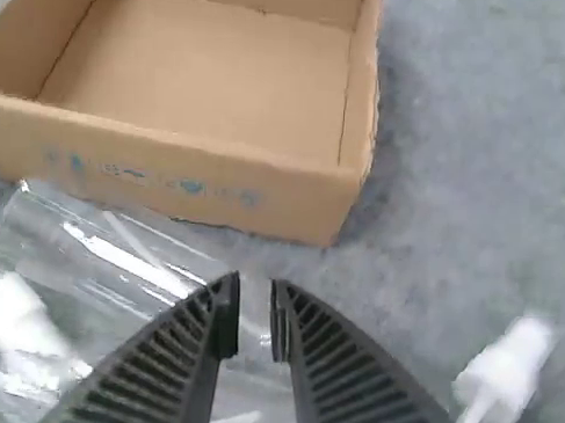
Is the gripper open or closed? The gripper is nearly closed, with only a small gap between its fingertips.
Say whether the point at <410, 356> is located less than 30cm from the camera that shot this. Answer yes or no. Yes.
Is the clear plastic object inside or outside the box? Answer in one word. Outside
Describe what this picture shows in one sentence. A gripper with black ridged fingers is above a grey surface with an open, empty cardboard box, a shiny clear plastic object and some blurry white items.
How far away from the viewer does the spot seen at <107, 246> sit? In cm, please. Roughly 22cm.
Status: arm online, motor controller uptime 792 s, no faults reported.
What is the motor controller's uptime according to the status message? 792 s
